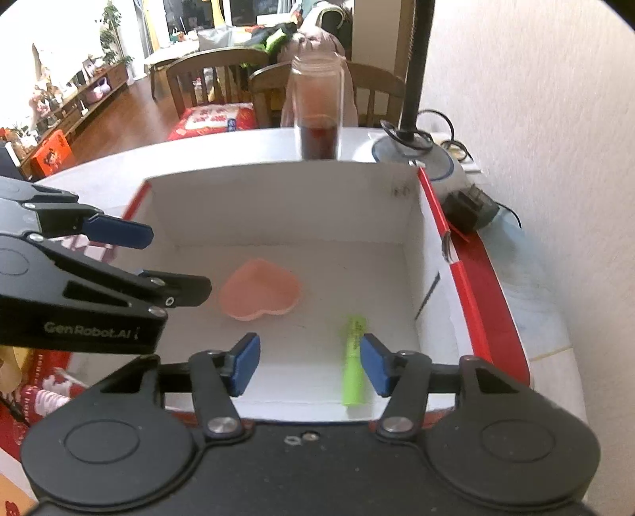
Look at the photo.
Measure the width of the pink heart-shaped dish from the image. Round it. -> I'd put it at 8 cm.
Which would the camera see as farther away: the bench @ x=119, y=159 or the pink heart-shaped dish? -> Farther: the bench
Camera distance of the white box? Round it. -> Looks like 30 cm.
Compute the norm of the vector from the bench to the pink heart-shaped dish @ x=262, y=290. Round it. -> 48 cm or so.
